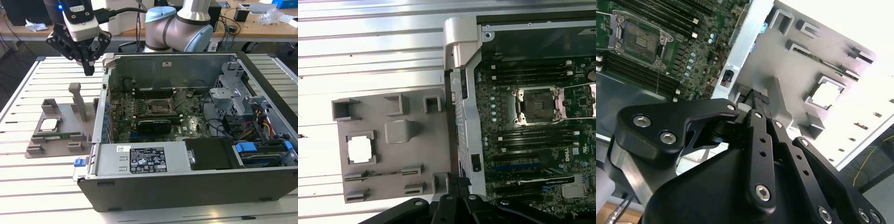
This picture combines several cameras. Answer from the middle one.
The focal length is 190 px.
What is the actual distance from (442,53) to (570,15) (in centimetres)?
22.9

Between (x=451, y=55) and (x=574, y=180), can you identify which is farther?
(x=574, y=180)

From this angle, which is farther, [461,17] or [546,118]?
[546,118]

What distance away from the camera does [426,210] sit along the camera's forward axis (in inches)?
4.00

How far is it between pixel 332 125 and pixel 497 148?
1.094ft

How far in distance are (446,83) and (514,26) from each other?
0.17 m

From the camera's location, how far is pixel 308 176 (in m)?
0.37

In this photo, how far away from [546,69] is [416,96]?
0.27m

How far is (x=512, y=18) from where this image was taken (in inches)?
8.45

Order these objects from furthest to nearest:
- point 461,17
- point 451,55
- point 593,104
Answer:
point 593,104 > point 451,55 > point 461,17

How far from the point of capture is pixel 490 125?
1.187 ft

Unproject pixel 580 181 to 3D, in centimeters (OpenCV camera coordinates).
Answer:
(26.0, 13.0, 35.4)

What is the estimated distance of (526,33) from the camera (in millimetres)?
232

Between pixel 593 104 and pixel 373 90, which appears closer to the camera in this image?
pixel 593 104

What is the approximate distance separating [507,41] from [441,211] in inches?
9.53

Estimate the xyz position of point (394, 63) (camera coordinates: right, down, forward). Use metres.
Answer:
(-0.107, -0.104, 0.381)

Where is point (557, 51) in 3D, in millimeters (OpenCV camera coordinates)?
(204, -115, 334)

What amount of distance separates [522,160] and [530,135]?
0.164 feet

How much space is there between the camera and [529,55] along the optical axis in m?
0.34

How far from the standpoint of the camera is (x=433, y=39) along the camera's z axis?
15.09 inches

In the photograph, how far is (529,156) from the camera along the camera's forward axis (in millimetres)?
360

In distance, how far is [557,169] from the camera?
360mm

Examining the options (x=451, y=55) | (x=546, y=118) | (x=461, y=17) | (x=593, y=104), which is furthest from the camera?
(x=546, y=118)
